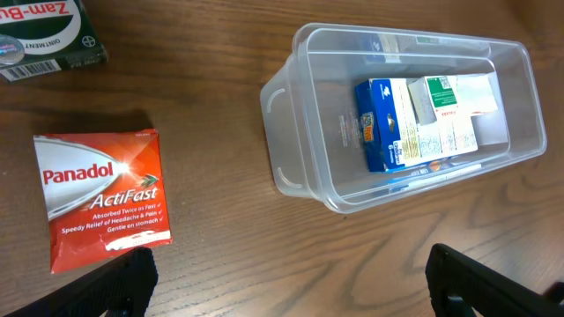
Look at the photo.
Operator: From the tips of the fingers, how far is it to the container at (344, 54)?
a. 410 millimeters
b. 204 millimeters
Robot: b
